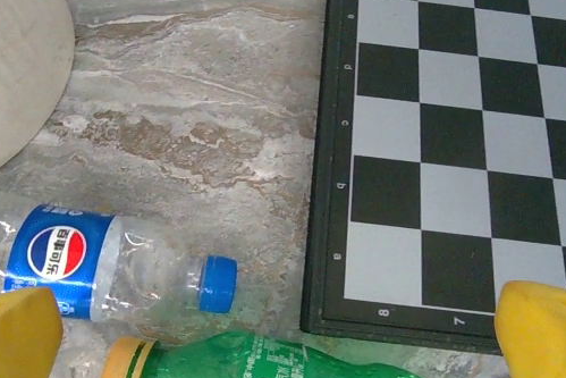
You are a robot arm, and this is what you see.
### Suppose a robot must pull the Pepsi bottle at pixel (82, 258), not push it, so it lines up with the image centre. Which side of the Pepsi bottle at pixel (82, 258) should the gripper hold, left or right?
right

### Is the claim 'the checkerboard at pixel (478, 93) is not on the right side of the photo' correct?
no

